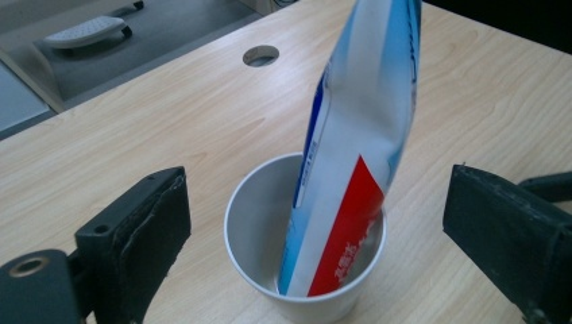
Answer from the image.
Prompt: Which lies at a shorter distance from the camera: pixel (472, 300) or pixel (11, 145)?
Response: pixel (472, 300)

Prompt: Which lies at a shorter distance from the camera: pixel (186, 278) or pixel (46, 92)?
Response: pixel (186, 278)

Prompt: Which lies at a shorter distance from the camera: pixel (215, 54) or pixel (45, 92)?
Response: pixel (215, 54)

Prompt: Looking at this photo, what's the depth of pixel (203, 273)?
Response: 225mm

Prompt: For the log: distance between pixel (215, 54) and pixel (11, 145)?
Response: 267mm

